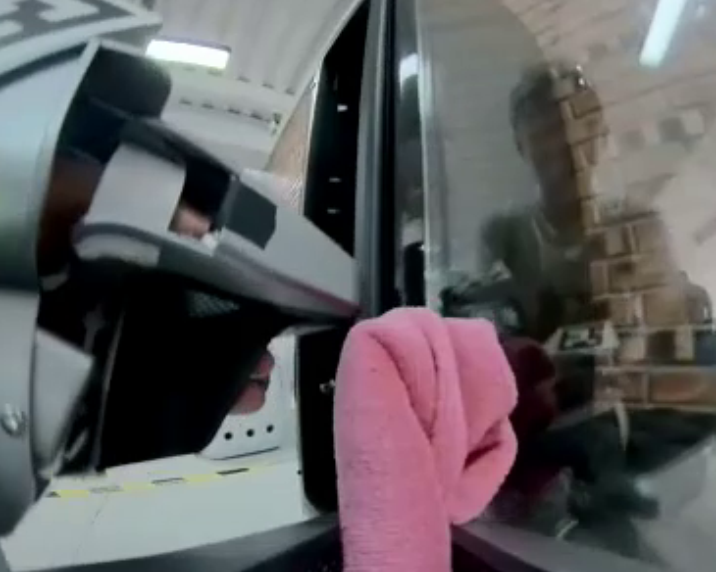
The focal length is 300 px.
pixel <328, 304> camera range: 12.2 cm
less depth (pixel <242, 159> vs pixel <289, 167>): pixel <289, 167>
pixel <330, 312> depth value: 12.6 cm
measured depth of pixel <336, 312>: 12.8 cm
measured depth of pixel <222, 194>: 8.4 cm
